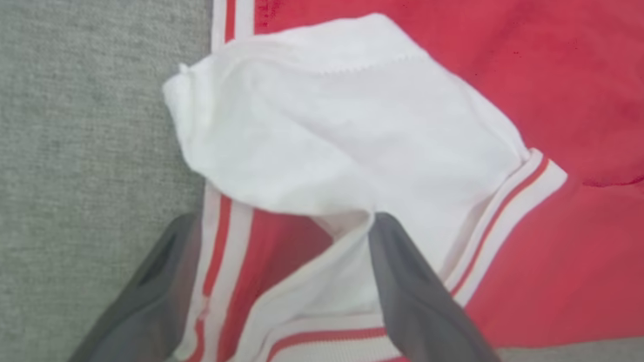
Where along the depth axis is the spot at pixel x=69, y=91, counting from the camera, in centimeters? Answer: approximately 12.0 centimeters
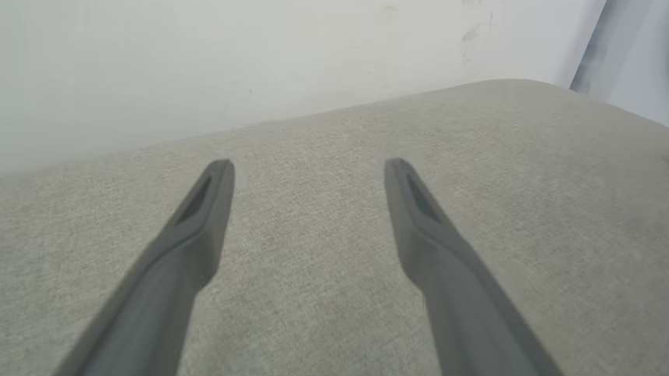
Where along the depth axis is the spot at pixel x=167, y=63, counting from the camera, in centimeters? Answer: approximately 42.9 centimeters
